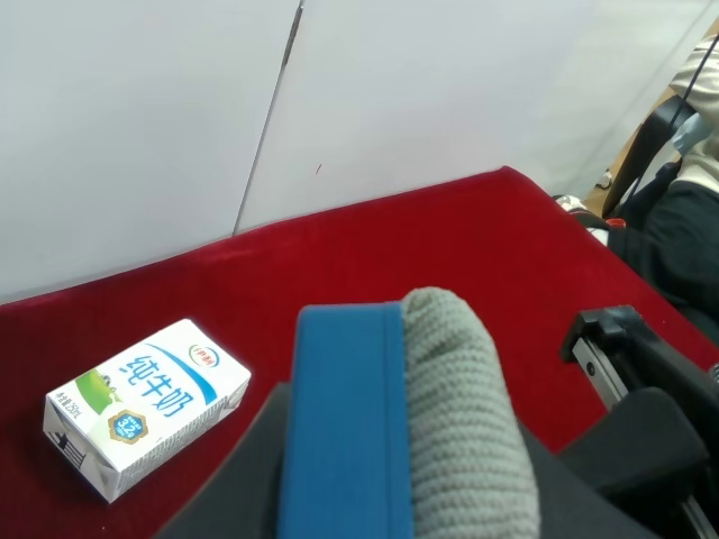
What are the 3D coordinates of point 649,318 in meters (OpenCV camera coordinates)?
(0.311, 0.052, 0.749)

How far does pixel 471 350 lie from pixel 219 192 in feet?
1.62

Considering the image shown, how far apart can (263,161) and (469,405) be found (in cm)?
51.0

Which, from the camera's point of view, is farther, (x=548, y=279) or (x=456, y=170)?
(x=456, y=170)

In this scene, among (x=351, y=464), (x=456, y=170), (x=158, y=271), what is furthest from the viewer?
(x=456, y=170)

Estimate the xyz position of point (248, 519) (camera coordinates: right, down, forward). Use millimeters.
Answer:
(-13, 28, 78)

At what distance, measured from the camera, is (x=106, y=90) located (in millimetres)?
430

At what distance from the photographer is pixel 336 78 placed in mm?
566

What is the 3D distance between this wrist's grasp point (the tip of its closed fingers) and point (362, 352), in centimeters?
3.5

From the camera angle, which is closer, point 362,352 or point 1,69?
point 362,352

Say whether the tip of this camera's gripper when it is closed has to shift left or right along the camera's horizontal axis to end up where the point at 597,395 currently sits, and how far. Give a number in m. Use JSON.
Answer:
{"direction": "right", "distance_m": 0.208}

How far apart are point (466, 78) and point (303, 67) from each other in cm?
23.0

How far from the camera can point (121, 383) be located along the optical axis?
1.347 ft

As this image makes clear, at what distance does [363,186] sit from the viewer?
0.71 metres

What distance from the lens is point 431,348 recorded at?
0.09m

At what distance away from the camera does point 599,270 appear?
78.2 cm

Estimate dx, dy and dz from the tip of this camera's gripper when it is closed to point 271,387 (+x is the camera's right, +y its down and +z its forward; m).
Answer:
(-0.070, 0.058, 0.379)

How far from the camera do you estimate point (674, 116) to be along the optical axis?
1.31 m

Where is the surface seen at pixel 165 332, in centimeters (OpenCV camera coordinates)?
(-12.9, 4.1, 45.0)

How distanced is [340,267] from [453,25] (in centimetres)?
24.4

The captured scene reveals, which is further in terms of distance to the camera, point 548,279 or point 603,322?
point 548,279

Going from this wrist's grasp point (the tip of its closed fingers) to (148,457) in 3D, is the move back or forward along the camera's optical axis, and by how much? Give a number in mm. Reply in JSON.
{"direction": "forward", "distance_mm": 273}

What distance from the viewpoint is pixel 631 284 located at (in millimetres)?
785

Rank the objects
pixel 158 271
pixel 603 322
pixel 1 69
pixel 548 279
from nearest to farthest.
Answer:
1. pixel 603 322
2. pixel 1 69
3. pixel 158 271
4. pixel 548 279

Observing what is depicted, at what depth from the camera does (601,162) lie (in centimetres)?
118.2

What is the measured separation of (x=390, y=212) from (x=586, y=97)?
1.324ft

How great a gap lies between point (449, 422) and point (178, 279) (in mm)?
486
